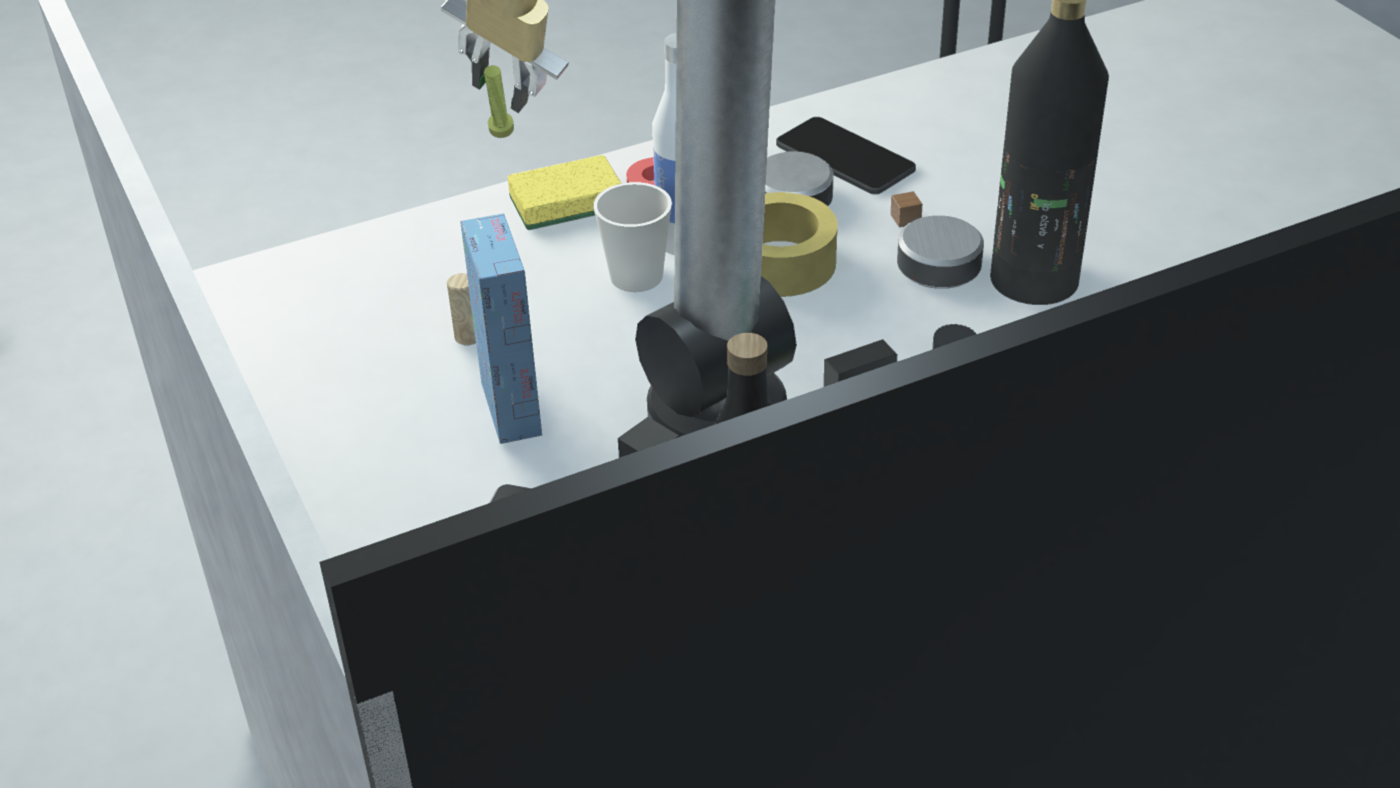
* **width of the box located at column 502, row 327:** 0.05 meters
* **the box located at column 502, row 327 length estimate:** 0.20 meters
